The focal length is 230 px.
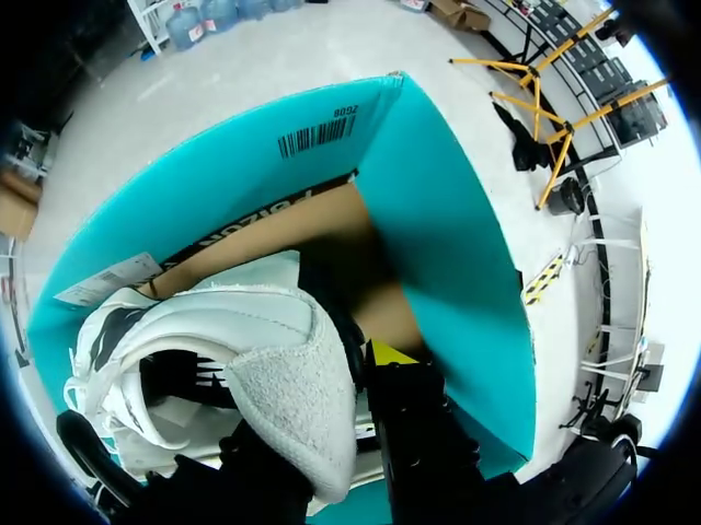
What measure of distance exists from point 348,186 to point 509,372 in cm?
21.0

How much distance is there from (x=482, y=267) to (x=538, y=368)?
1.935 metres

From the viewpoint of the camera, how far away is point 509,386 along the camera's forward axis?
0.104m

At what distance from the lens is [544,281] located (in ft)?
3.995

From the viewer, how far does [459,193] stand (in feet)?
0.308

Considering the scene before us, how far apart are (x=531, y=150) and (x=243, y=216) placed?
1.892 m

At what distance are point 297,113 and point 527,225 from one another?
1.622 meters

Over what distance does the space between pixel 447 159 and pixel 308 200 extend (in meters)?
0.154

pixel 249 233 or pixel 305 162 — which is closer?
pixel 305 162

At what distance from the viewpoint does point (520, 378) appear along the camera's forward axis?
0.303ft

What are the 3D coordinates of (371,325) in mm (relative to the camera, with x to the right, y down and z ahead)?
(19, 66, 222)

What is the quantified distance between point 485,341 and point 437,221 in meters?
0.080

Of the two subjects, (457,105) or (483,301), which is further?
(457,105)

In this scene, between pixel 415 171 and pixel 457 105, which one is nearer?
pixel 415 171

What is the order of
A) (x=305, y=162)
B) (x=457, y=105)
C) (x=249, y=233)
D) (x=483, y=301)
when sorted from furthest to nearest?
(x=457, y=105)
(x=249, y=233)
(x=305, y=162)
(x=483, y=301)

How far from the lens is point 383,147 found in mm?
134

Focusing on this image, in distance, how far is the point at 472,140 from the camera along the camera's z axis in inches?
45.16

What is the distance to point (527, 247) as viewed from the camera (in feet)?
3.903

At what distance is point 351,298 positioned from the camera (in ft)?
0.723

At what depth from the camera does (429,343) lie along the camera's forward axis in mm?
218

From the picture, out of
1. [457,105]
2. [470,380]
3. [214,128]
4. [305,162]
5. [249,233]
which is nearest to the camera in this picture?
[214,128]

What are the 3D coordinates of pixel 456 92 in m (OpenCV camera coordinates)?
(0.700, -1.121, 1.155)

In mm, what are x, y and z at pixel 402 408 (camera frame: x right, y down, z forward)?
(16, 49, 63)
